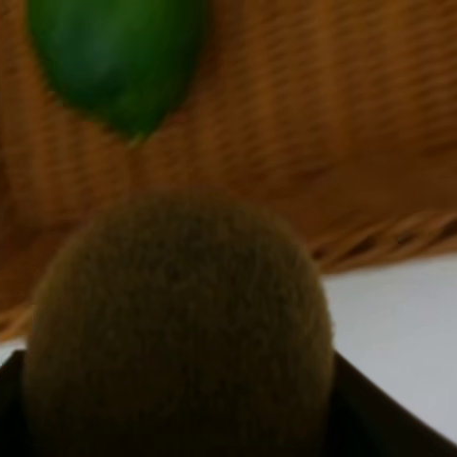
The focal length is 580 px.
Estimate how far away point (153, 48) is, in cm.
22.1
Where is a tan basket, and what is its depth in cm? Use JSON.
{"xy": [320, 114], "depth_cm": 24.0}
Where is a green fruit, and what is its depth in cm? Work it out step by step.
Pixel: (119, 59)
Endpoints: (44, 69), (195, 69)
Size in the image = 195 - 44 = 151 px
Real size ≈ 6.1 cm
Distance = focal length × real size / size in the image = 580 × 6.1 / 151 = 23.4 cm
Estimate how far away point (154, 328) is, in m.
0.106
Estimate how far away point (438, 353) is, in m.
0.252
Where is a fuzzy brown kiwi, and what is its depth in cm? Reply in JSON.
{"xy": [180, 342], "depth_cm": 10.6}
